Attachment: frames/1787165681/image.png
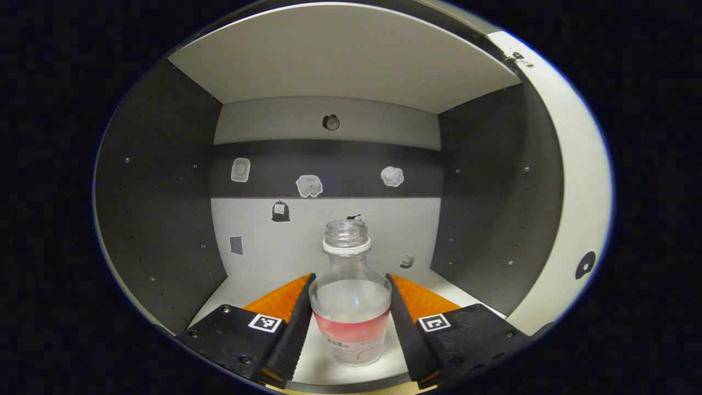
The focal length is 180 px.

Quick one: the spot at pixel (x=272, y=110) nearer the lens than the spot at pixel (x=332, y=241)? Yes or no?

No

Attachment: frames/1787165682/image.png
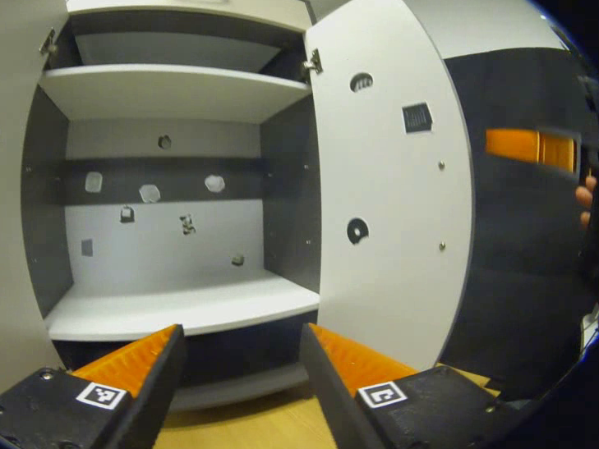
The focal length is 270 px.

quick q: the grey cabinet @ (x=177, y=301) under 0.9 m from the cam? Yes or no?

Yes

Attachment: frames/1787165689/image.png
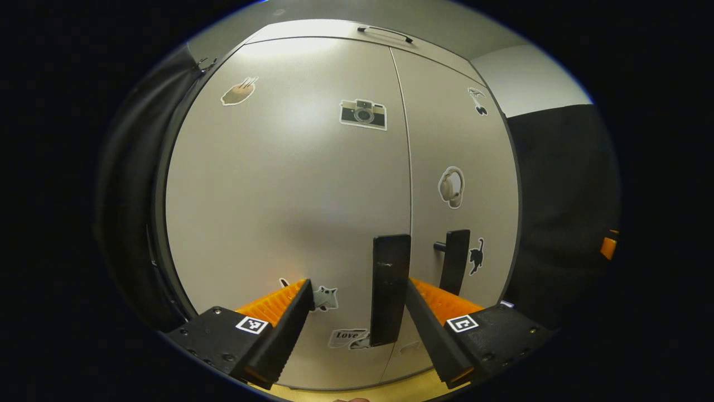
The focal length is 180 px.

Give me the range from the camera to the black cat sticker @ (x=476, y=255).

0.196 m

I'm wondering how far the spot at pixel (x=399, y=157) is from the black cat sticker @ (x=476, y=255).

0.183 m

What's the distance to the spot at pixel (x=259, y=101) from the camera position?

0.145 m

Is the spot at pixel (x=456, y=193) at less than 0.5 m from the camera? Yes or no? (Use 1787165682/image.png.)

Yes

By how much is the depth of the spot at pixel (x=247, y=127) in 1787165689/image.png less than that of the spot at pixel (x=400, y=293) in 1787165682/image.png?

0.165 m

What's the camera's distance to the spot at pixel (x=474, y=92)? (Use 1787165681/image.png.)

0.192 m

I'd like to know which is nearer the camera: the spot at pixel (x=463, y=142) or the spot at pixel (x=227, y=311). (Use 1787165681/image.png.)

The spot at pixel (x=227, y=311)

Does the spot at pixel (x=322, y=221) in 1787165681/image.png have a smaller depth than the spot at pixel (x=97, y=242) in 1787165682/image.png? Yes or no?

Yes

